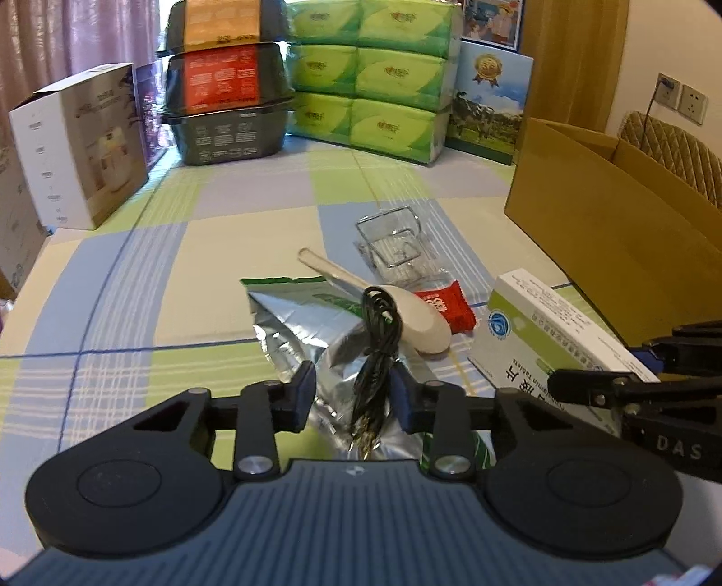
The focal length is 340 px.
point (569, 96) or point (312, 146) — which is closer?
point (312, 146)

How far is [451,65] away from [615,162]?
285 mm

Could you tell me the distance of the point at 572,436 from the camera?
61 millimetres

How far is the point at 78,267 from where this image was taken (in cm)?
26.7

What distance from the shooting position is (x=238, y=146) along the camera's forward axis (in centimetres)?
43.6

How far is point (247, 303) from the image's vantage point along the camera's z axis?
0.255 metres

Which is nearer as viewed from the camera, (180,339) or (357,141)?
(180,339)

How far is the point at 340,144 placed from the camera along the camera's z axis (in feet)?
1.687

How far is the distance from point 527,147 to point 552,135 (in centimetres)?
4.2

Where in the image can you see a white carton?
(76, 144)

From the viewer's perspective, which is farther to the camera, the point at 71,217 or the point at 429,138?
the point at 429,138

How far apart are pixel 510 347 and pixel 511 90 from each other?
458 millimetres

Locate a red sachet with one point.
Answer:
(446, 306)

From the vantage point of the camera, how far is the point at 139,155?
0.368 meters

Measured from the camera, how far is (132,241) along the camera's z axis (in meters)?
0.302

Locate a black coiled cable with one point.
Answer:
(378, 343)

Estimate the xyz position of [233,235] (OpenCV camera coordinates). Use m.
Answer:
(-0.121, -0.052, 0.319)

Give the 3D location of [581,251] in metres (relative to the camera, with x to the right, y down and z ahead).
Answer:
(0.223, -0.035, 0.277)

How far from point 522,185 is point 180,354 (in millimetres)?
380

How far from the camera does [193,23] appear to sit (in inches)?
11.74
